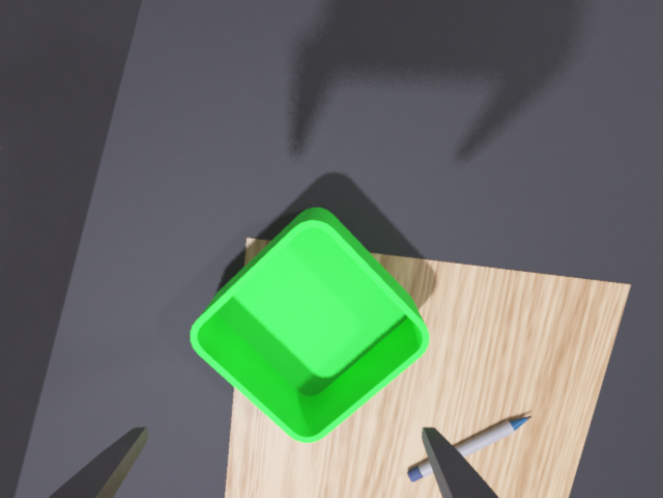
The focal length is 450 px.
est. distance the pen at (472, 445) to the tray at (311, 327) ... 14.5 cm
pixel (460, 117) → pixel (453, 160) length ... 2.6 cm
true distance pixel (113, 143) to pixel (307, 292) ... 15.4 cm
true distance pixel (28, 80) to pixel (39, 322) ... 57.0 cm
